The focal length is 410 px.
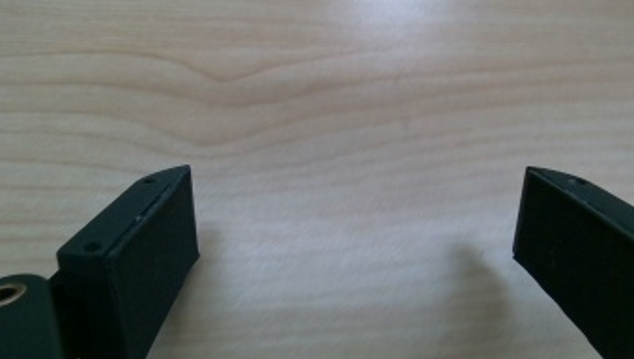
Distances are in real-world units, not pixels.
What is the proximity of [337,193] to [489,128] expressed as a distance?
56mm

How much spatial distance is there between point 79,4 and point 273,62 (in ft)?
0.26

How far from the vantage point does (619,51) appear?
15.0 cm

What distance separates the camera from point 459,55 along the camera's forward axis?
14.5cm

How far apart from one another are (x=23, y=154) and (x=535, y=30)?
0.597ft

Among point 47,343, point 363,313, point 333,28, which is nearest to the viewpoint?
point 47,343

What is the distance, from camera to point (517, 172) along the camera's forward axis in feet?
0.41

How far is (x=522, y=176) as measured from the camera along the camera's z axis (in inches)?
4.87

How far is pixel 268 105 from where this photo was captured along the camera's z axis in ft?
0.43

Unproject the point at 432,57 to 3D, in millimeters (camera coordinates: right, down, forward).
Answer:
(42, -44, 144)

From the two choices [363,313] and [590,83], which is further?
[590,83]

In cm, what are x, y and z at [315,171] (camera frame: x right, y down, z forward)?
(-0.1, -0.3, 12.2)

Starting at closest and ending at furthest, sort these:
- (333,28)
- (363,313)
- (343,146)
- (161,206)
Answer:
(161,206)
(363,313)
(343,146)
(333,28)

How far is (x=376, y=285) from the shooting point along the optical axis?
0.11 meters

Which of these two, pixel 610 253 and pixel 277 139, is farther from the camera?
pixel 277 139

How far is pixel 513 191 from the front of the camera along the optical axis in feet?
0.40

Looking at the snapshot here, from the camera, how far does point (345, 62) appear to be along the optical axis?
0.464 feet

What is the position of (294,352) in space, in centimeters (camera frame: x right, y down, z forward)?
(-0.5, 4.2, 9.9)

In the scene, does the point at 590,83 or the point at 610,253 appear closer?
the point at 610,253

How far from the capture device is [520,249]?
10.5 centimetres

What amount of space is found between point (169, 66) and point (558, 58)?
0.460 feet

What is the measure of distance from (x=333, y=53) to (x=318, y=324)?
91 mm

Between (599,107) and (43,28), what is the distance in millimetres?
198
